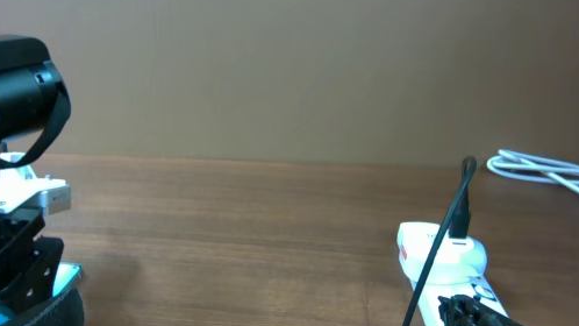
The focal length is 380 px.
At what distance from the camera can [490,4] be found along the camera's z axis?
544mm

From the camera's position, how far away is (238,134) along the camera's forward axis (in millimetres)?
626

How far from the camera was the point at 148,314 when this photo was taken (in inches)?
12.79

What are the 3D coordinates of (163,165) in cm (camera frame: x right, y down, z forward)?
(-20.8, 0.5, 60.9)

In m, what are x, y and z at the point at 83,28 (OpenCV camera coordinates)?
(-0.316, -0.206, 0.559)

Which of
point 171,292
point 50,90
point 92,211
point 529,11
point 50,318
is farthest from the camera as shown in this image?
point 529,11

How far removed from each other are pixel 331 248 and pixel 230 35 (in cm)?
34.4

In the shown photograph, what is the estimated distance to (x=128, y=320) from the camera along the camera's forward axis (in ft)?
1.039

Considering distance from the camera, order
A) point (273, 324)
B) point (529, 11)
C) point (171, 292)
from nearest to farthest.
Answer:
point (273, 324) → point (171, 292) → point (529, 11)

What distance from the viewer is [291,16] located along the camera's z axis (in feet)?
1.809

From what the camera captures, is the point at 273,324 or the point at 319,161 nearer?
the point at 273,324

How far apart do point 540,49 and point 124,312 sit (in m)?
0.636

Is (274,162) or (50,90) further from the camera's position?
(274,162)

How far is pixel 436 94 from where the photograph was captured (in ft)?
1.961

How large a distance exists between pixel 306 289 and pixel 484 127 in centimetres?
42.5

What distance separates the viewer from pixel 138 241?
1.383 ft

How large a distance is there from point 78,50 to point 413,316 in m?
0.590

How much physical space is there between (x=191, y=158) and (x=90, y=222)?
0.714 feet

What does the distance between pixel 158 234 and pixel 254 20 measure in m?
0.332

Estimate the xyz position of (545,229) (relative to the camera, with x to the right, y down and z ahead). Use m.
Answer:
(0.317, 0.083, 0.484)

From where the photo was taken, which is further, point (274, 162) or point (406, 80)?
point (274, 162)

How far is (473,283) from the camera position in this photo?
1.116 ft

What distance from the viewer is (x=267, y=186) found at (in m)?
0.558
